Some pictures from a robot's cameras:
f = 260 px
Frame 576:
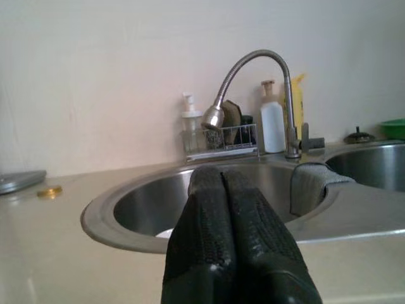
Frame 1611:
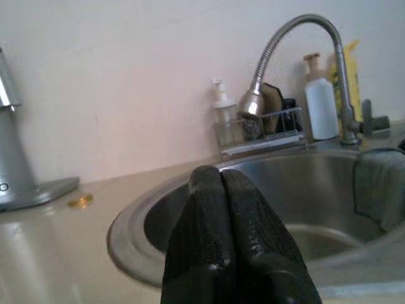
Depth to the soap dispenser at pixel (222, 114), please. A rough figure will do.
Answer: 59 cm
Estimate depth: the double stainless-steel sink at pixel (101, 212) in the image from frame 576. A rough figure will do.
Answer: 39 cm
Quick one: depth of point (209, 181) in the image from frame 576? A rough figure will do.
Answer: 8 cm
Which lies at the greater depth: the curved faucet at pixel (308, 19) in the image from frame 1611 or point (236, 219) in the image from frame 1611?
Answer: The curved faucet at pixel (308, 19) in the image from frame 1611
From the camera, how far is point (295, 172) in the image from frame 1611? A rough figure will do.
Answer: 52 cm
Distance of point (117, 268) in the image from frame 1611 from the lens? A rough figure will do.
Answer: 25 cm
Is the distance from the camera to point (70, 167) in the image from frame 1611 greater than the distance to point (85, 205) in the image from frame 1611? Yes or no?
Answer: Yes
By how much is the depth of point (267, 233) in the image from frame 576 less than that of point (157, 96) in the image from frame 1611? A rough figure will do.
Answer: 58 cm
